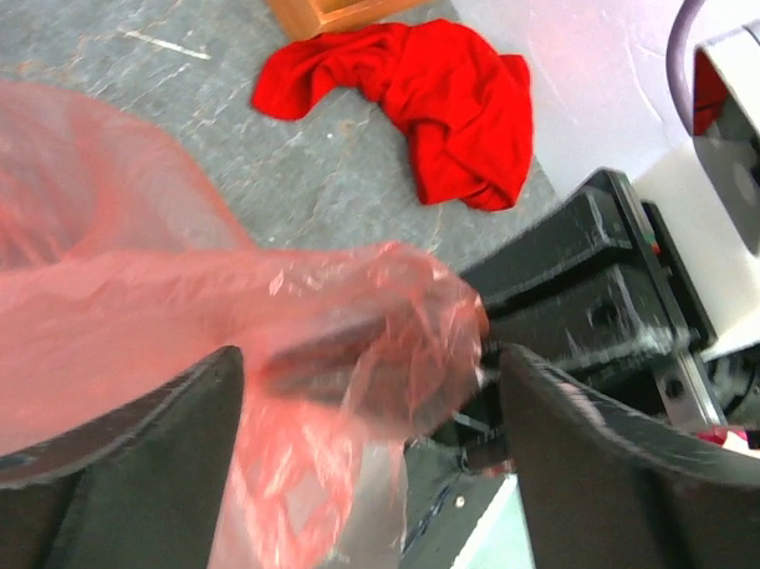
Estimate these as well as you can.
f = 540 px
[request] lateral delta fingertips to the trash bag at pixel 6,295
1. 20 centimeters right
2. 20 centimeters left
[reply] 2.
[request] Looking down the gripper's axis, how far ahead of the tips is the trash bag?
1. 31 centimeters
2. 18 centimeters
3. 6 centimeters
4. 10 centimeters
[reply] 4.
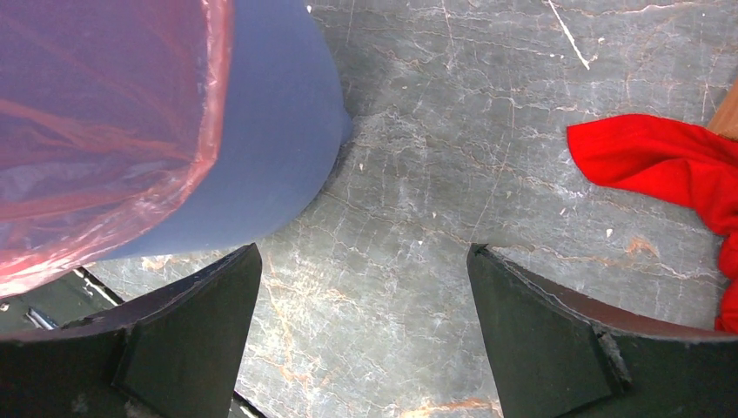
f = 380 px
[request] lateral delta fingertips to the red cloth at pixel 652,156
1. 19 centimeters right
2. 19 centimeters left
[reply] 1.
[request] Looking down the gripper's axis, how far ahead of the tips is the red cloth?
1. 3 centimeters
2. 5 centimeters
3. 10 centimeters
[reply] 3.
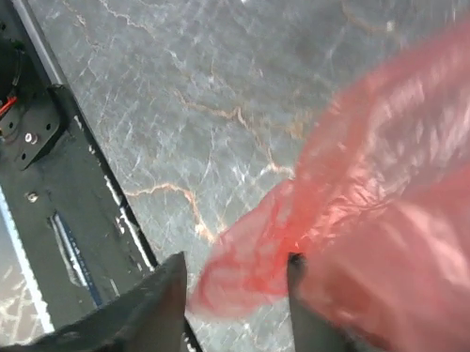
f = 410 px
[request] lateral delta fingertips to the trash bag at pixel 457,207
1. 11 centimeters right
2. 11 centimeters left
[reply] 1.
[request] Looking down the gripper's axis, how far ahead of the tips is the trash bag at pixel 457,207?
1. 13 centimeters
2. 3 centimeters
3. 8 centimeters
4. 5 centimeters
[reply] 4.
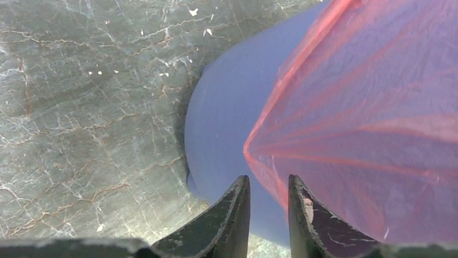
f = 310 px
[request] lateral delta fingertips to the trash bag at pixel 406,85
1. 5 centimeters right
2. 5 centimeters left
[reply] 1.
[request] Looking down the gripper's axis, how far ahead of the tips is the trash bag at pixel 406,85?
1. 2 centimeters
2. 1 centimeter
3. 3 centimeters
[reply] 2.
